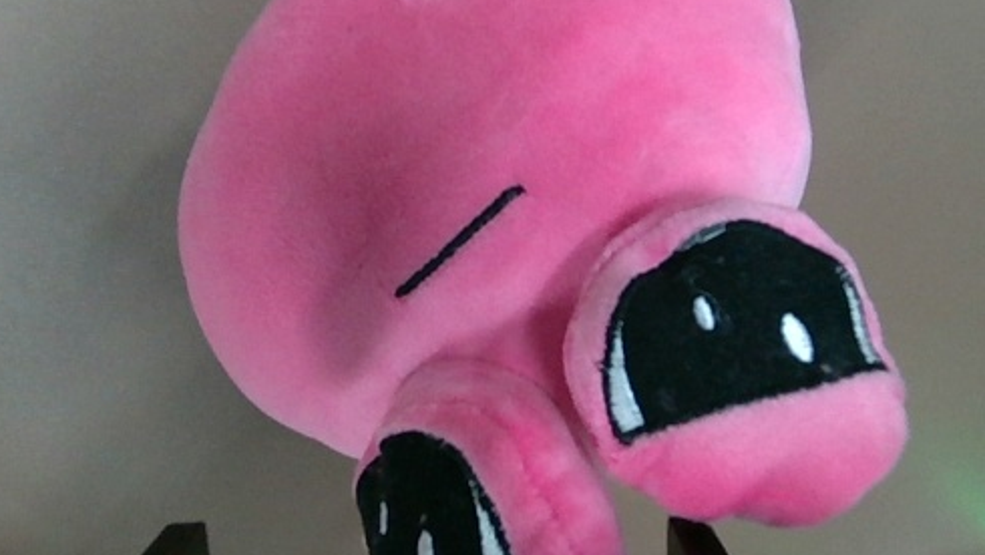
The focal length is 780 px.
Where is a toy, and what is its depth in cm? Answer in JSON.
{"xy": [501, 256], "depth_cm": 15.4}
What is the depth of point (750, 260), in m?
0.132
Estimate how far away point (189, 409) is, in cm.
32.9
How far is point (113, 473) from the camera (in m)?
0.338
